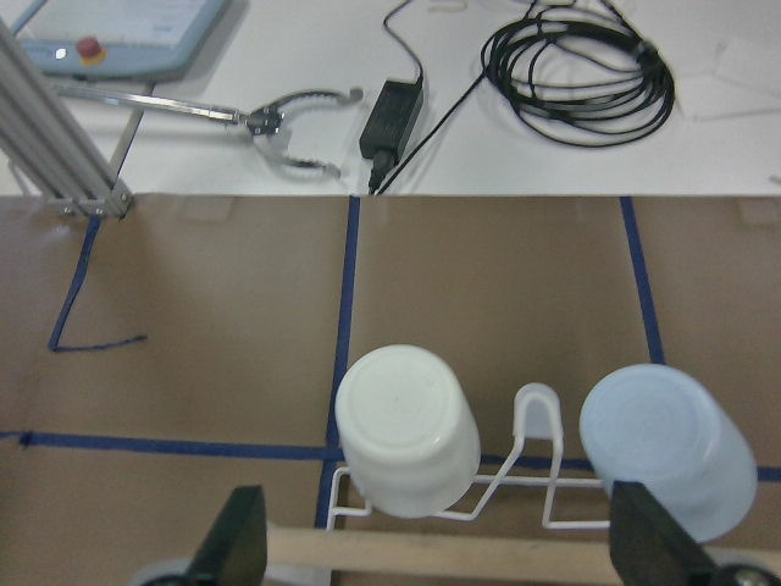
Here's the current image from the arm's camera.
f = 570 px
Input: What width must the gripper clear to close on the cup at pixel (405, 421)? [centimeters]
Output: 5.9 centimetres
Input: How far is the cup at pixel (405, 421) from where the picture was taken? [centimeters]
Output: 24.7 centimetres
